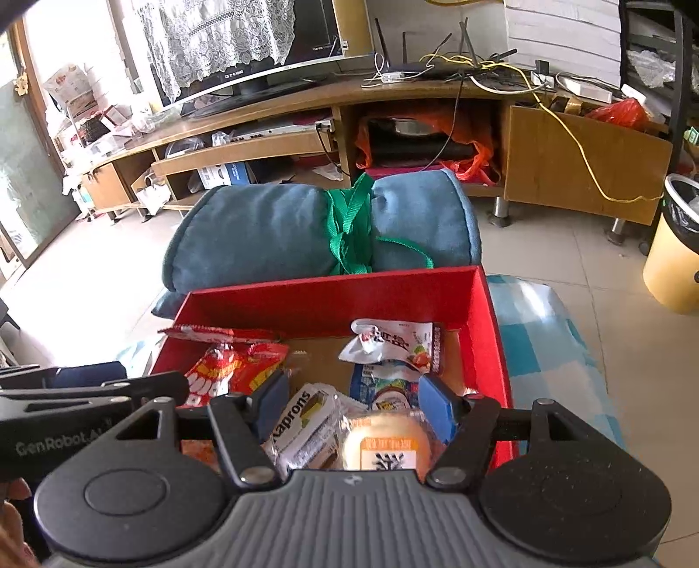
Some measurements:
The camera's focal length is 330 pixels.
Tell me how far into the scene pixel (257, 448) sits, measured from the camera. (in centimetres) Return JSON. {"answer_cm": 6.6}
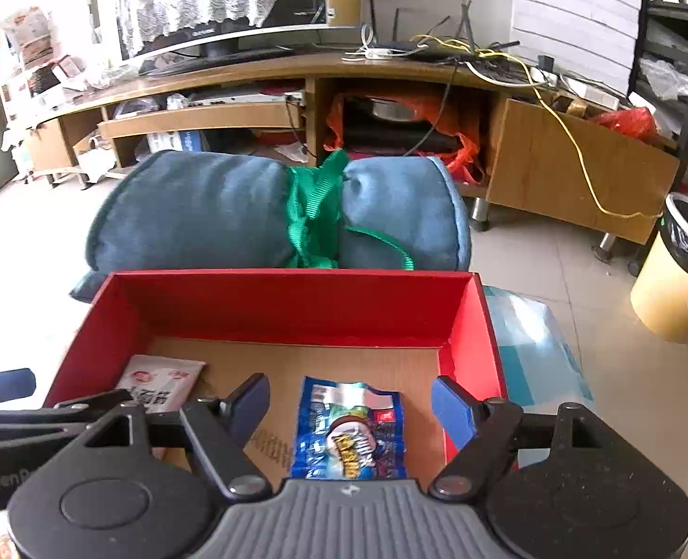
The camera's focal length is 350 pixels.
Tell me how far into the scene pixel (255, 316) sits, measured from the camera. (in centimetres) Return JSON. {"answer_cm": 25.9}
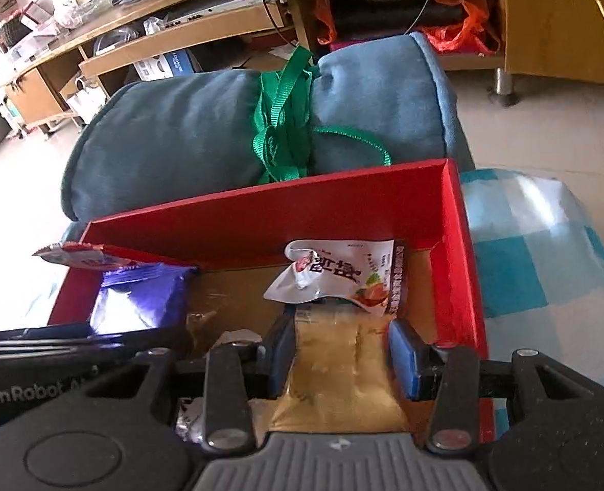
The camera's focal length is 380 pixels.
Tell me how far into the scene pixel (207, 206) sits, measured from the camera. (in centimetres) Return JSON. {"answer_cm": 25.2}
